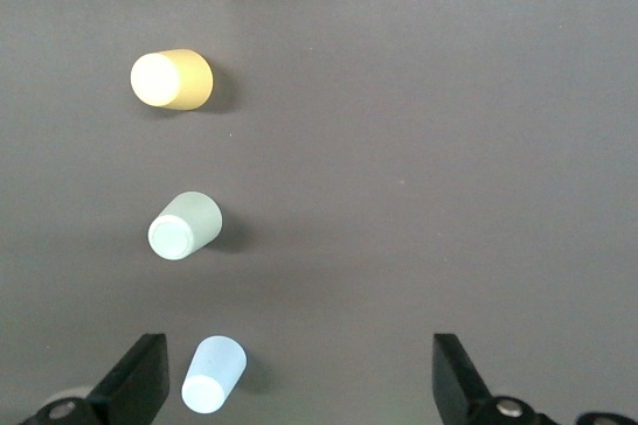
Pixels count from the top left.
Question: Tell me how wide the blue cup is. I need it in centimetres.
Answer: Best guess: 6.6 cm.

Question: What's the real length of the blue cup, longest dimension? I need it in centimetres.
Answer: I'd put the blue cup at 10.5 cm.

